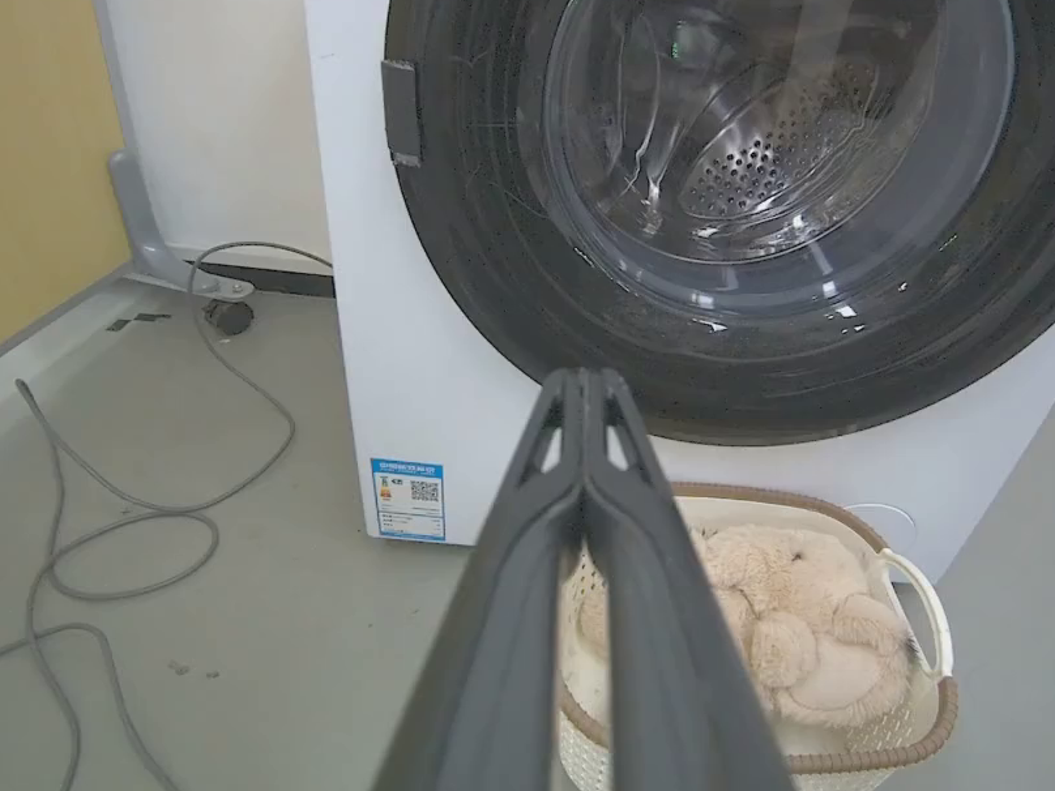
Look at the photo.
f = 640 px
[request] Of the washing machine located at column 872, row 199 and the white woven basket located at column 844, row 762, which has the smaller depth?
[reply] white woven basket
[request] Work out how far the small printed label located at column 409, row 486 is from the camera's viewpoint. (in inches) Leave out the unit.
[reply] 24.4
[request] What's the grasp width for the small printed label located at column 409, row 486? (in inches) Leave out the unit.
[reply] 2.7
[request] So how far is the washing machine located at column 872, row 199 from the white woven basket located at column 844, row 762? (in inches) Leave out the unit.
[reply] 15.9
